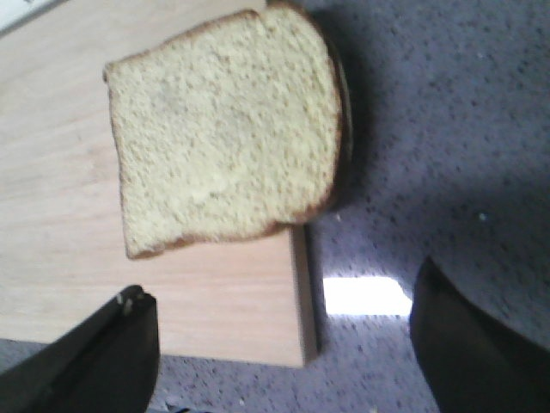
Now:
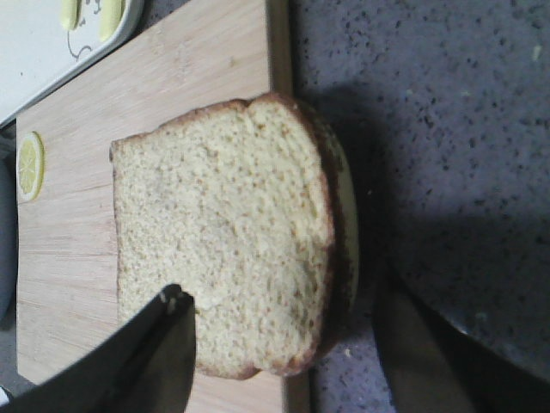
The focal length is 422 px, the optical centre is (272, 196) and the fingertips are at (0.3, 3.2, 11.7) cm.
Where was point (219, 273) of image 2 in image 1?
[237, 155]
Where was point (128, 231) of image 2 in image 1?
[130, 143]
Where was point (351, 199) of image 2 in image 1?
[345, 82]
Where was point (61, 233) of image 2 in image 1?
[27, 174]
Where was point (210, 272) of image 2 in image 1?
[227, 157]
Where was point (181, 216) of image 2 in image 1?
[193, 117]
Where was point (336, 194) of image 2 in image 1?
[339, 75]
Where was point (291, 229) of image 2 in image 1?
[303, 106]
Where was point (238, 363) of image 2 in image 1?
[260, 224]
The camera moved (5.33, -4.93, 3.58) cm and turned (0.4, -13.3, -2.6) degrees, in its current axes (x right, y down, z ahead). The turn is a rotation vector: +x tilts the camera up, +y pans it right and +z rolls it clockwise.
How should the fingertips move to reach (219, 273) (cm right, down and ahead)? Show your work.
Match in image 1: (237, 155)
Lens distortion: small
Corrected for the turn = (237, 155) rotated by (-0.4, 13.3, 2.6) degrees = (337, 158)
Disparity in x = 337 - 219 = 118 px
Pixels from centre = 337 - 272 = 65 px
Depth = (focal length * move right - pixels from centre * move ahead) / disparity = (422 * 5.33 - 65 * 3.58) / 118 = (2249.26 - 232.7) / 118 = 2016.56 / 118 = 17.1 cm
Right of the camera = (x - centre x) * depth / focal length = (219 - 272) * 17.1 / 422 = -2.1 cm
Down from the camera = (y - centre y) * depth / focal length = (273 - 196) * 17.1 / 422 = 3.1 cm
From the fingertips = (right, down, depth) - fingertips = (-2.1, 3.1, 17.1) - (0.3, 3.2, 11.7) = (-2.4, -0.1, 5.4) cm
Would closing now pinch that exact spot? no
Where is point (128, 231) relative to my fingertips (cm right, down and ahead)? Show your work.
Match in image 1: (130, 143)
Lens distortion: small
Corrected for the turn = (130, 143) rotated by (-0.4, 13.3, 2.6) degrees = (235, 145)
Disparity in x = 235 - 128 = 107 px
Pixels from centre = 235 - 272 = -37 px
Depth = (focal length * move right - pixels from centre * move ahead) / disparity = (422 * 5.33 - (-37) * 3.58) / 107 = (2249.26 - (-132.46)) / 107 = 2381.72 / 107 = 22.3 cm
Right of the camera = (x - centre x) * depth / focal length = (128 - 272) * 22.3 / 422 = -7.6 cm
Down from the camera = (y - centre y) * depth / focal length = (231 - 196) * 22.3 / 422 = 1.8 cm
From the fingertips = (right, down, depth) - fingertips = (-7.6, 1.8, 22.3) - (0.3, 3.2, 11.7) = (-7.9, -1.4, 10.6) cm
Would closing now pinch that exact spot? no
